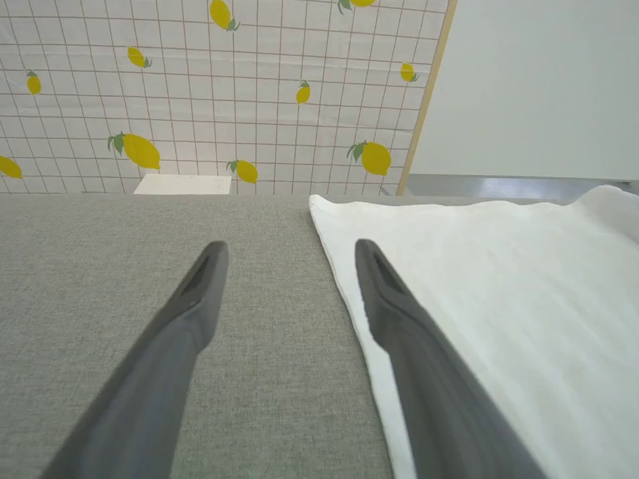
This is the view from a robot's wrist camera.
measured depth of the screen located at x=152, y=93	68.0 centimetres
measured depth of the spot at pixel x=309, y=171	86.6 centimetres
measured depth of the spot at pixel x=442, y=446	6.6 centimetres
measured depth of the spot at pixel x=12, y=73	59.7 centimetres
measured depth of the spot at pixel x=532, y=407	17.9 centimetres
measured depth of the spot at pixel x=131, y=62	63.5 centimetres
